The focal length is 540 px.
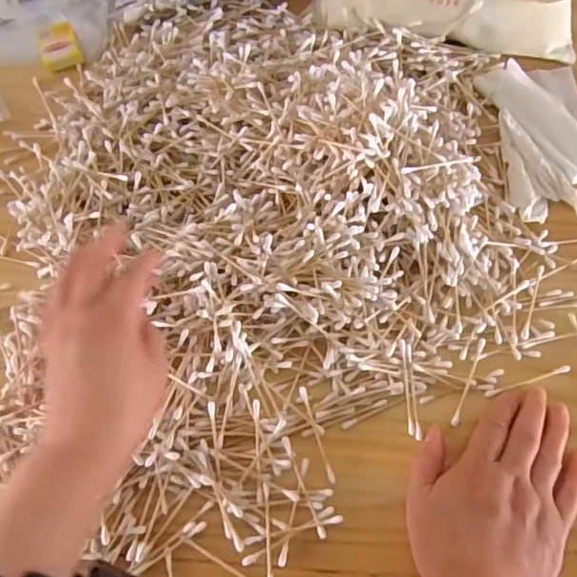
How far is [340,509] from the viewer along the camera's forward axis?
0.403 m

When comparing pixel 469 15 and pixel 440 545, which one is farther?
pixel 469 15

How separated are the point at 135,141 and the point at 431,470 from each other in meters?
0.400

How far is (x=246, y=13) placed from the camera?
59.3 centimetres

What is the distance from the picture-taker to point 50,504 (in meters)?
0.288

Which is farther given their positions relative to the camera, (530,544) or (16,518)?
(530,544)

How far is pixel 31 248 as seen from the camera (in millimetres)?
485

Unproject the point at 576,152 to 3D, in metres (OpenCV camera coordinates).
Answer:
(0.276, -0.131, 0.510)

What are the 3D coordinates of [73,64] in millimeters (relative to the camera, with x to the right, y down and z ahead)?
(-242, -252, 584)

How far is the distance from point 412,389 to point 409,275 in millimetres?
100

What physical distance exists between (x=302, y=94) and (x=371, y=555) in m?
0.381

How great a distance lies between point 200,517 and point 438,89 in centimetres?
44.7

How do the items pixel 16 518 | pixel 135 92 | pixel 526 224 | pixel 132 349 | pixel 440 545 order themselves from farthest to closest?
pixel 135 92 > pixel 526 224 > pixel 440 545 > pixel 132 349 > pixel 16 518

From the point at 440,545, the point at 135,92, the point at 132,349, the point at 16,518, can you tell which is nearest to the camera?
the point at 16,518

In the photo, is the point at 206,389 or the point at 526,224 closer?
the point at 206,389

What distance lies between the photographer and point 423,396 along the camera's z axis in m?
0.435

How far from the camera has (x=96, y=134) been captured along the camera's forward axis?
0.525 meters

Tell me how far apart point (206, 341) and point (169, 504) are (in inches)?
4.90

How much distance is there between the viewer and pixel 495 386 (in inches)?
17.20

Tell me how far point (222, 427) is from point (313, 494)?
3.30 inches

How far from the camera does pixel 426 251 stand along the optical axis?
446 millimetres

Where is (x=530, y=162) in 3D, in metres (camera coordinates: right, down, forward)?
(0.228, -0.119, 0.500)

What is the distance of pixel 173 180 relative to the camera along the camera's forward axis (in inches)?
19.84
